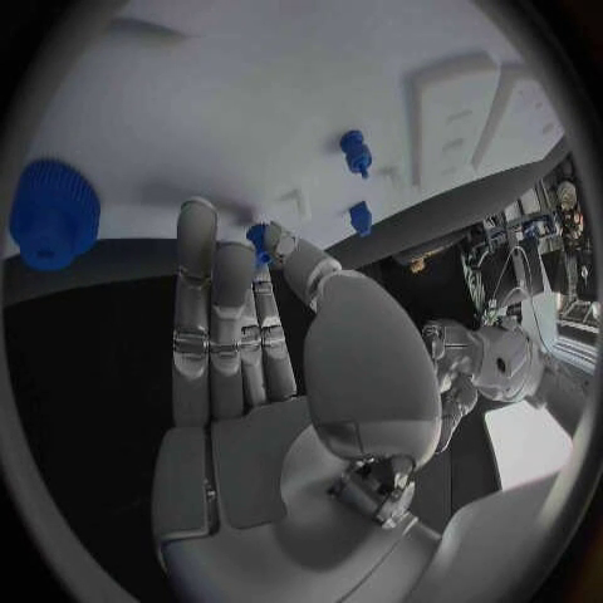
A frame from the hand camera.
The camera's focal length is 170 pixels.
Quick one: depth of pixel [246, 202]?

The camera sees pixel [246, 202] at a depth of 10.6 centimetres.

Work out whether pixel [196, 184] or pixel [401, 199] is the more distant one.

Between pixel [196, 184] and pixel [401, 199], the one lying at greater depth is pixel [401, 199].

How far away from the viewer does pixel [366, 202] sit?

In this image, the depth of pixel [366, 202] is roughly 15.0 centimetres.

Distance of pixel [327, 143] from the lens?

The estimated depth of pixel [327, 143] from the camera is 7.6 centimetres.

What's the distance to pixel [297, 150] from the camera position?

The depth at pixel [297, 150] is 7.6 centimetres.

Tell me the distance from the viewpoint to pixel [435, 171].

The range from the camera to pixel [435, 171] is 10.2 centimetres.

Now find how far pixel [401, 199] is from pixel [435, 171].

From pixel [435, 171] to pixel [401, 199] it is 5.1 centimetres.

